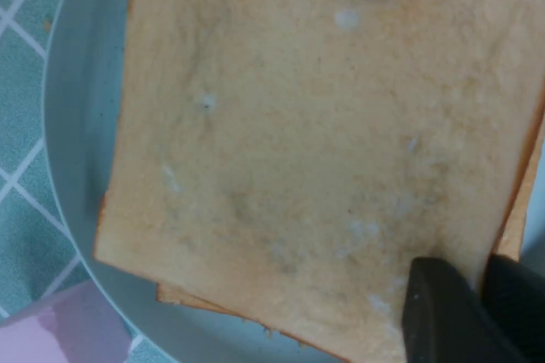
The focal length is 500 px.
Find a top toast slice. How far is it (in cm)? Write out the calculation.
Location: (308, 148)
Endpoints: (119, 118), (523, 171)
Apparent size = sqrt((523 - 119)^2 + (171 - 118)^2) = 407 px
True size: about 10.3 cm
Depth = focal length * true size / apparent size = 500 * 10.3 / 407 = 12.7 cm
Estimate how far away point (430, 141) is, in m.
0.111
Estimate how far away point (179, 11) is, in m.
0.133
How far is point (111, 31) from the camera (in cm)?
17.5
